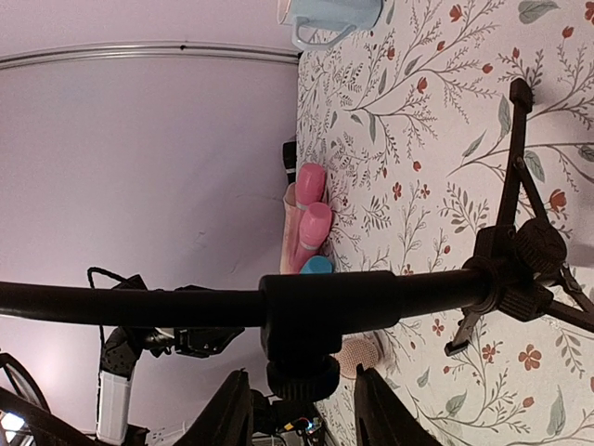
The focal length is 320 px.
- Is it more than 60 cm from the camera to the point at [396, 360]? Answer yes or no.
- no
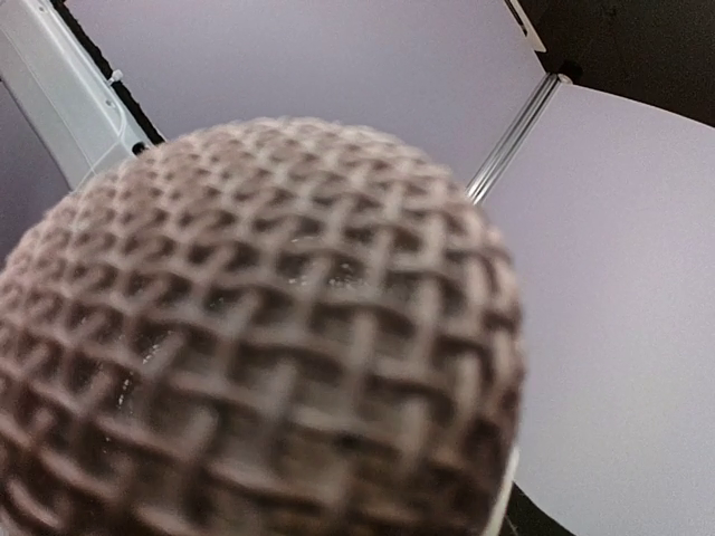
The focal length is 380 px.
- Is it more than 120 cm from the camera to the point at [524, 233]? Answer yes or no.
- no
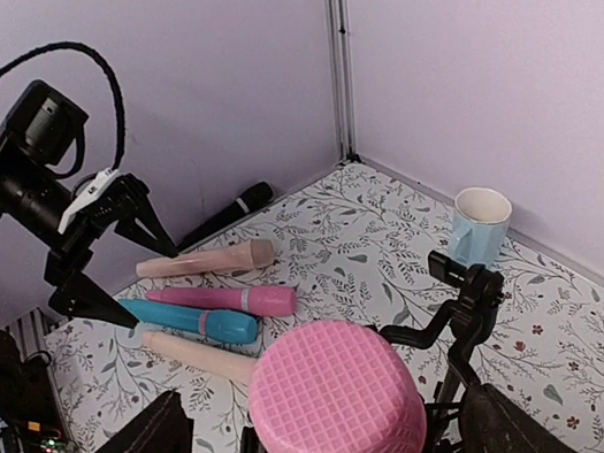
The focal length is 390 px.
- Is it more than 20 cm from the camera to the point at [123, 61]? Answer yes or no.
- yes
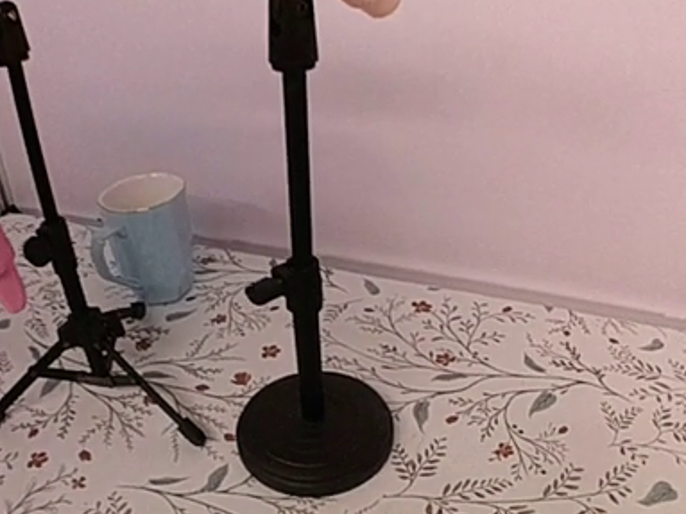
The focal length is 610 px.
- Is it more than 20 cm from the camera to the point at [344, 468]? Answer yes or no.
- yes
